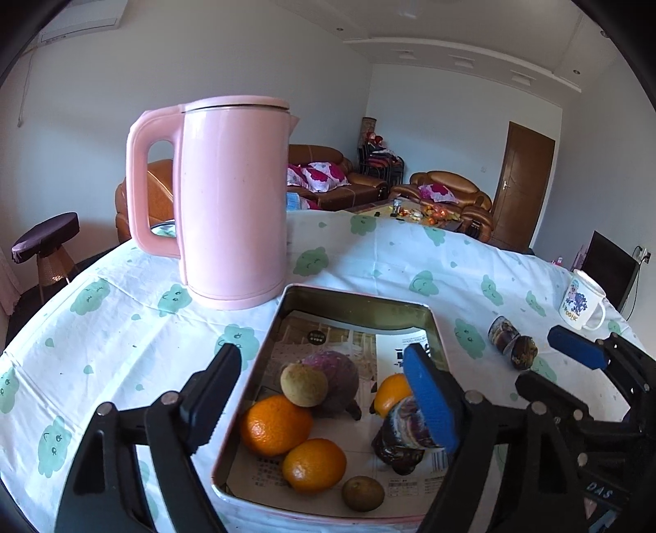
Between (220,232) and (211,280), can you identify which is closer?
(220,232)

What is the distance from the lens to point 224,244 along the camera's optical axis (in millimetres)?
244

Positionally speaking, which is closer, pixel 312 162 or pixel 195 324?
pixel 195 324

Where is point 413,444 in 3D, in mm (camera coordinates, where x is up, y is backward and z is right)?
(-94, -114, 53)

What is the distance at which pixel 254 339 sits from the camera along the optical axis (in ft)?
0.786

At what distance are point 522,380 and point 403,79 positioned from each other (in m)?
4.984

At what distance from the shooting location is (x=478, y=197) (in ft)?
10.081

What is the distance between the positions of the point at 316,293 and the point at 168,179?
3.814 ft

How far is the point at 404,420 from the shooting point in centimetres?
12.1

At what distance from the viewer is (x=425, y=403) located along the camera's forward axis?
8.5 cm

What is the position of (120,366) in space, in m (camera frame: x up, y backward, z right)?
(-0.082, -0.173, -0.193)

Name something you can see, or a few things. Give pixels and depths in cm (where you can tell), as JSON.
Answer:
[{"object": "mug", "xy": [582, 300]}, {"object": "cut dark-skinned fruit", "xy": [404, 434], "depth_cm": 11.9}, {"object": "purple fruit", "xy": [334, 374], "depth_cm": 15.7}, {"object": "tin tray", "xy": [361, 299], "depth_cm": 24.8}]

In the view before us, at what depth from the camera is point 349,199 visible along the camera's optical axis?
2.691 metres

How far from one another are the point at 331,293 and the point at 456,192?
3.803m

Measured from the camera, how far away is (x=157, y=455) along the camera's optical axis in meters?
0.043

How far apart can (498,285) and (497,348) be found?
0.185 meters

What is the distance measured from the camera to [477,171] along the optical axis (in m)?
3.260
